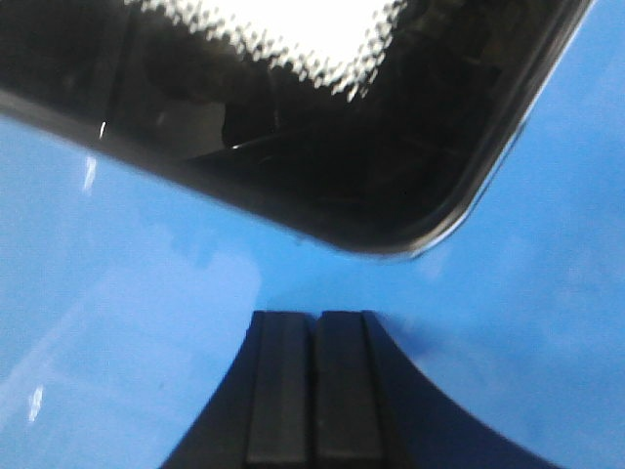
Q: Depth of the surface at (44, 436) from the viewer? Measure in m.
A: ~0.131 m
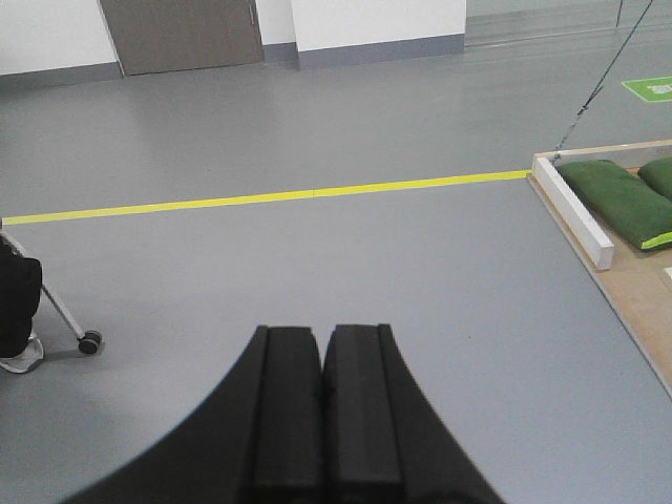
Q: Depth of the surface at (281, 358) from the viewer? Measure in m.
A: ~0.117 m
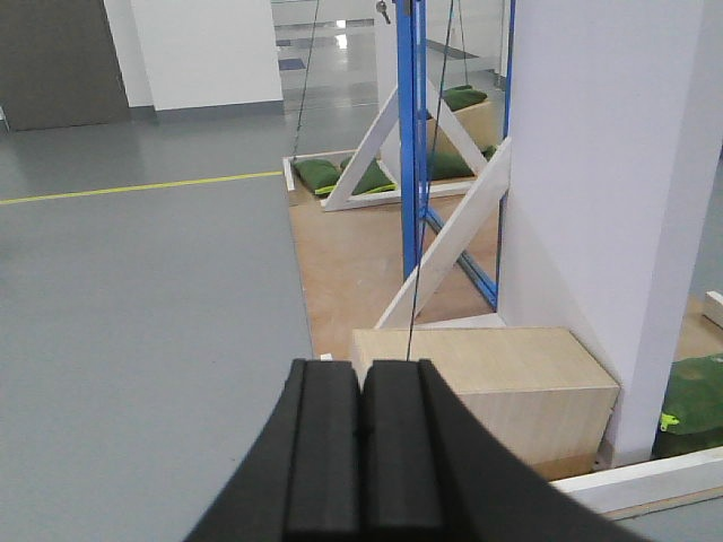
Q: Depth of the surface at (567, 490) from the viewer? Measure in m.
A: ~1.053 m
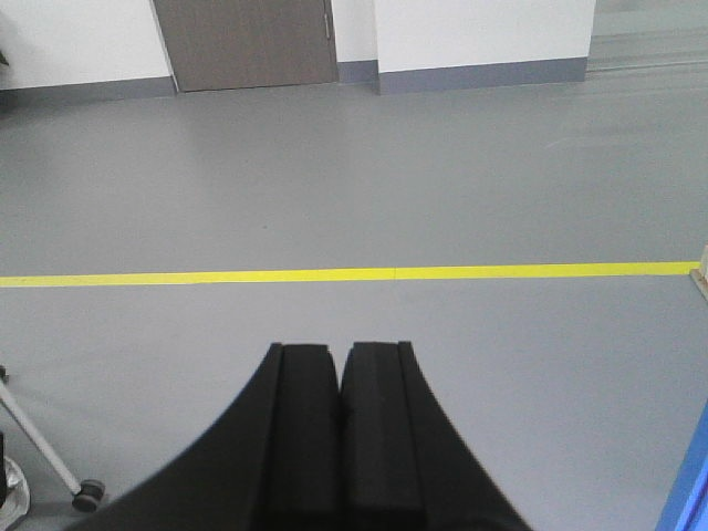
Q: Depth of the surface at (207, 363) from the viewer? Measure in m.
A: ~1.352 m
